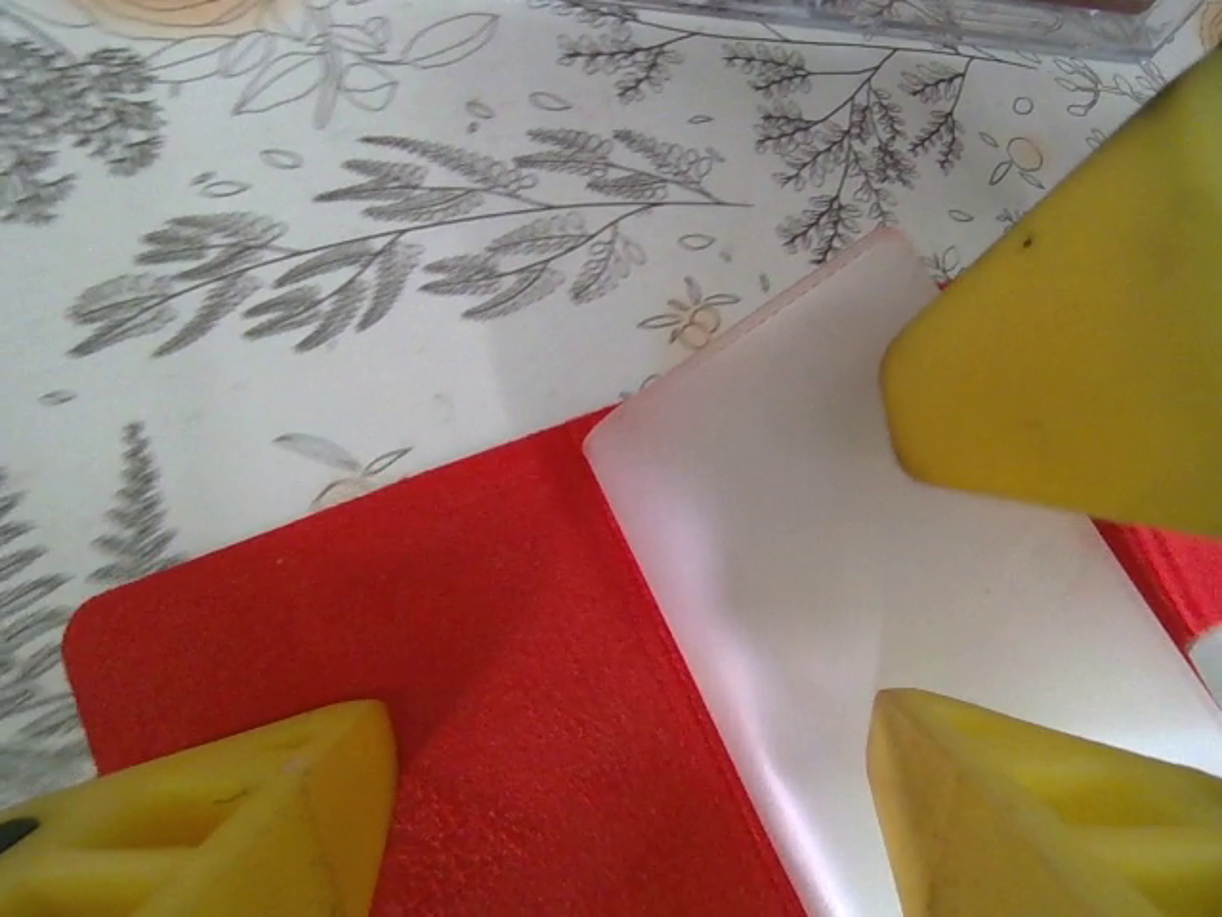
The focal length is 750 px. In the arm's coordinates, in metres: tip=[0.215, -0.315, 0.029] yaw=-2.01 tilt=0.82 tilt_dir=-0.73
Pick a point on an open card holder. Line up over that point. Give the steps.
Open card holder: at (478, 631)
Going straight down, the gripper lands at: (606, 730)
Offset right in the image ≈ -0.018 m
Offset up in the image ≈ 0.013 m
Image right, in the arm's axes = (cos(yaw), sin(yaw)) = (cos(-2.01), sin(-2.01)) = (-0.425, -0.905)
Image up, in the arm's axes = (-sin(yaw), cos(yaw)) = (0.905, -0.425)
Move = offset right · image right + offset up · image up = -0.018 · (-0.425, -0.905) + 0.013 · (0.905, -0.425) = (0.019, 0.011) m
Goal = tip + move = (0.215, -0.315) + (0.019, 0.011) = (0.234, -0.304) m
Length of the move = √(0.019² + 0.011²) = 0.022 m
Lined up before the move (within 0.02 m)? 0.022 ≥ 0.02, so no
